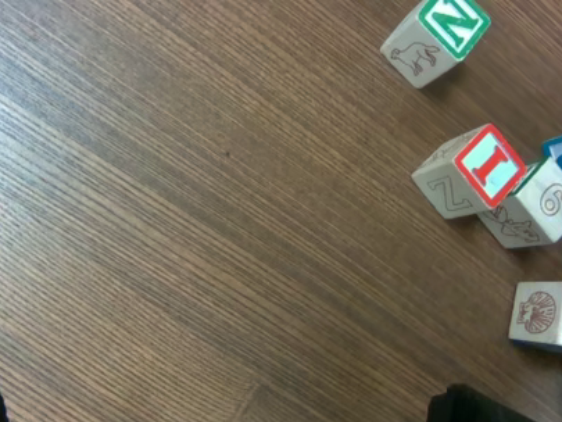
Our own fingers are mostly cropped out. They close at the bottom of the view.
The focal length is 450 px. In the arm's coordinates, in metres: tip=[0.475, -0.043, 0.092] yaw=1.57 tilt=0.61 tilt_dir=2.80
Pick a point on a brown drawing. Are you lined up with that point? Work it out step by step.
Brown drawing: at (537, 310)
Going straight down, the gripper lands at: (169, 355)
Error right in the image ≈ 0.177 m
Error up in the image ≈ 0.020 m
Image right, in the arm's axes = (cos(yaw), sin(yaw)) = (cos(1.57), sin(1.57)) = (0.001, 1.000)
Image up, in the arm's axes = (-sin(yaw), cos(yaw)) = (-1.000, 0.001)
Move = error right · image right + error up · image up = 0.177 · (0.001, 1.000) + 0.020 · (-1.000, 0.001) = (-0.020, 0.177) m
New position = tip + move = (0.475, -0.043) + (-0.020, 0.177) = (0.455, 0.134) m
Length of the move = √((-0.020)² + 0.177²) = 0.178 m
Lined up (within 0.02 m)? 0.178 ≥ 0.02, so no
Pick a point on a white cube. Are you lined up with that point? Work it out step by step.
White cube: at (528, 222)
Going straight down, the gripper lands at: (169, 355)
Error right in the image ≈ 0.164 m
Error up in the image ≈ 0.061 m
Image right, in the arm's axes = (cos(yaw), sin(yaw)) = (cos(1.57), sin(1.57)) = (0.001, 1.000)
Image up, in the arm's axes = (-sin(yaw), cos(yaw)) = (-1.000, 0.001)
Move = error right · image right + error up · image up = 0.164 · (0.001, 1.000) + 0.061 · (-1.000, 0.001) = (-0.061, 0.164) m
New position = tip + move = (0.475, -0.043) + (-0.061, 0.164) = (0.414, 0.121) m
Length of the move = √((-0.061)² + 0.164²) = 0.175 m
Lined up (within 0.02 m)? 0.175 ≥ 0.02, so no
